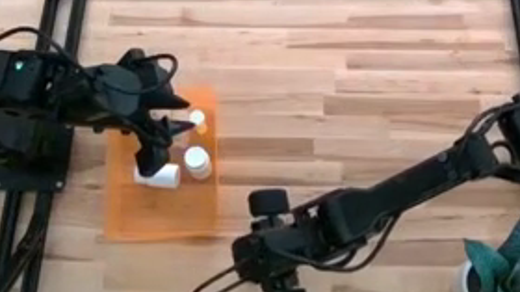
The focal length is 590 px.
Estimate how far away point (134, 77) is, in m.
0.77
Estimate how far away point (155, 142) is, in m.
0.77
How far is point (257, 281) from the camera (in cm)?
78.8
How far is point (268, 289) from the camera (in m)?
0.86
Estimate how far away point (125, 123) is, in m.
0.78
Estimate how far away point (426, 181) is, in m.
0.69
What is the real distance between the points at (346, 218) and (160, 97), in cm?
27.8
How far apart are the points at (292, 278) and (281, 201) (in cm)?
11.0
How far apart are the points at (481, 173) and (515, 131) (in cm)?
8.0
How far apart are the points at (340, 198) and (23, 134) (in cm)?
50.4
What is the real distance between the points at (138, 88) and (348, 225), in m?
0.32
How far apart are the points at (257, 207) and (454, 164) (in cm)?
31.9
